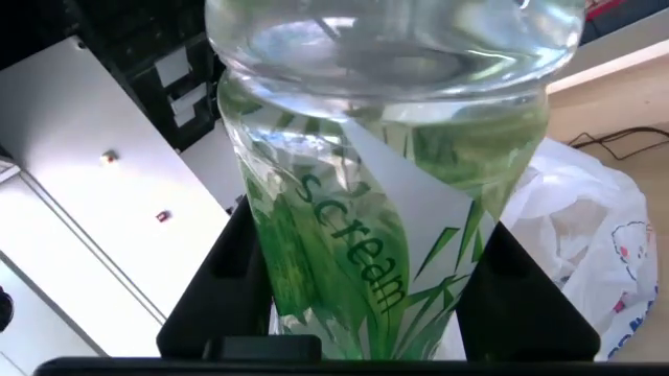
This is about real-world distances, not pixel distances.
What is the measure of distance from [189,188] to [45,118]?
1.324 meters

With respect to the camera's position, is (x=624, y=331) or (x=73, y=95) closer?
(x=624, y=331)

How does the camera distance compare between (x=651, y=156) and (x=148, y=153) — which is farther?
(x=148, y=153)

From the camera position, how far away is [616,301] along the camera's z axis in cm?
32.6

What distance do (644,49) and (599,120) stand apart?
0.795 ft

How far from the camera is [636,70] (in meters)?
0.547

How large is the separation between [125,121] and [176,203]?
0.900 m

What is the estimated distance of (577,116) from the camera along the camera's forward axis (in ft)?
2.209

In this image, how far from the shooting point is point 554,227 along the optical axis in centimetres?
50.2

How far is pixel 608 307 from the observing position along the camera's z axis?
0.325 m

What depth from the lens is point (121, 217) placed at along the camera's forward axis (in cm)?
303.3

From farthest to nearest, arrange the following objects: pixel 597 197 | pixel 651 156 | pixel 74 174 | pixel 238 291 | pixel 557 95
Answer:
1. pixel 74 174
2. pixel 557 95
3. pixel 651 156
4. pixel 597 197
5. pixel 238 291

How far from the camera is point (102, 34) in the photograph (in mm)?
3291

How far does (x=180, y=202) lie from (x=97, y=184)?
2.373 ft

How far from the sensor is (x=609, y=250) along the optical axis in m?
0.349

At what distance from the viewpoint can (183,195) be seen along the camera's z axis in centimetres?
312.8

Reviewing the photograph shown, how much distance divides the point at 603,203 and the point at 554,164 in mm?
73

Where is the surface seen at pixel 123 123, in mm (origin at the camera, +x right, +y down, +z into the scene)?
(-1949, -601, 3161)

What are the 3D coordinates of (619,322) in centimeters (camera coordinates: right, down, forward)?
(26.4, 12.4, 31.4)

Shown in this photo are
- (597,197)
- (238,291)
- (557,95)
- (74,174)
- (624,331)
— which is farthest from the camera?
(74,174)

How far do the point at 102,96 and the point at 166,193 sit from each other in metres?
1.063

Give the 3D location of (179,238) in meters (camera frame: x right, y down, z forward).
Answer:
(-1.417, 0.465, 3.136)

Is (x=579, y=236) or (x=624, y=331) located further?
(x=579, y=236)
